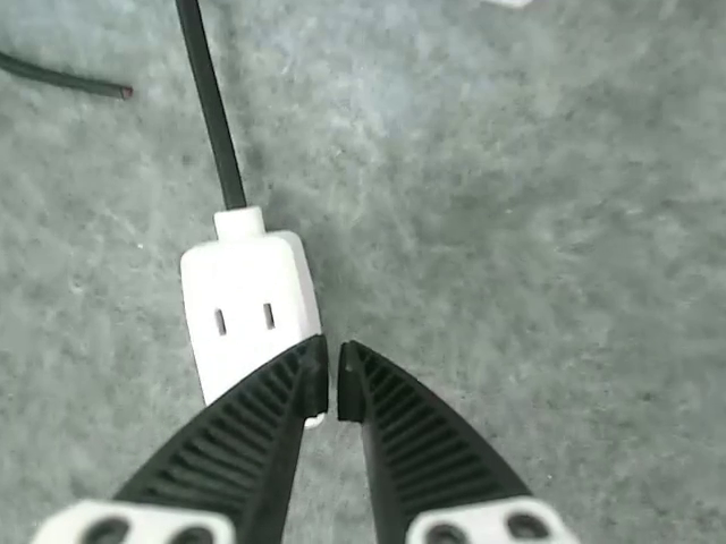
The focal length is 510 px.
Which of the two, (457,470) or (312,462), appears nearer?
(457,470)

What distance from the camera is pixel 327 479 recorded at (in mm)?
150

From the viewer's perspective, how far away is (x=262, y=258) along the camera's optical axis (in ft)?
0.402

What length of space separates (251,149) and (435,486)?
0.096m

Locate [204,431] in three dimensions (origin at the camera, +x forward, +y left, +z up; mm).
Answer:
(93, 31, -29)

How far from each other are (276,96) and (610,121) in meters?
0.087

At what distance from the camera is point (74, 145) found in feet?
0.455

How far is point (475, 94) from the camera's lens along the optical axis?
0.133 metres

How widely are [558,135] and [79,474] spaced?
0.167 metres

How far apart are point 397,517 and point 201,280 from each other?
0.237ft

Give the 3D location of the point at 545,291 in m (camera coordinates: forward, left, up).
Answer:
(0.139, -0.046, -0.005)

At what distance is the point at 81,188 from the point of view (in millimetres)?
140

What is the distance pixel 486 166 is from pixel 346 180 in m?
0.037

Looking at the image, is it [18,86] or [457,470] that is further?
[18,86]

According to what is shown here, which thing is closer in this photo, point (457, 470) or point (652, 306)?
point (457, 470)

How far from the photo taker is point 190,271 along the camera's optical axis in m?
0.123

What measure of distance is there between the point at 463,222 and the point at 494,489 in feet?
0.239

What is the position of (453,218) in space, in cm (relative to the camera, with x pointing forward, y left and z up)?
(13.7, -2.1, 1.5)

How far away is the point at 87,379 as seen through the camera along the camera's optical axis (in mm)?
148

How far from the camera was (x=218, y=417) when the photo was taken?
96mm

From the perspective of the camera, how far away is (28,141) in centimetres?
13.9
